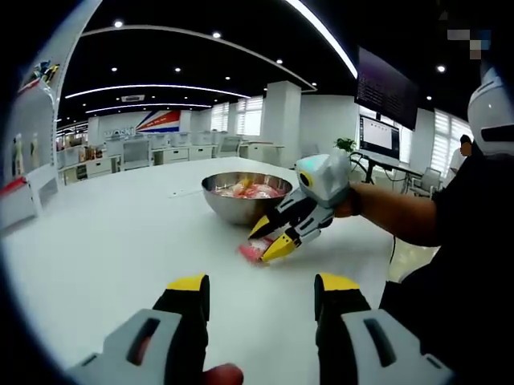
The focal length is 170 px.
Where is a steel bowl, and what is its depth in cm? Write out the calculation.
Pixel: (236, 210)
Endpoints: (203, 193), (279, 202)
Span in the image = √((279 − 203)² + (202 − 193)²) = 77 px
Real span ≈ 14.2 cm
Depth = focal length × real span ÷ span in the image = 170 × 14.2 ÷ 77 = 31.4 cm
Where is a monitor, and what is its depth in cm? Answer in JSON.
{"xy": [379, 136], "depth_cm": 81.9}
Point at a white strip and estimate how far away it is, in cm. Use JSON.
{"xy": [150, 104], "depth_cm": 499.0}
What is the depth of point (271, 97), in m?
4.148
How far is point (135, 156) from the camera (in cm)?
170.6
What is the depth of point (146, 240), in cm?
27.1
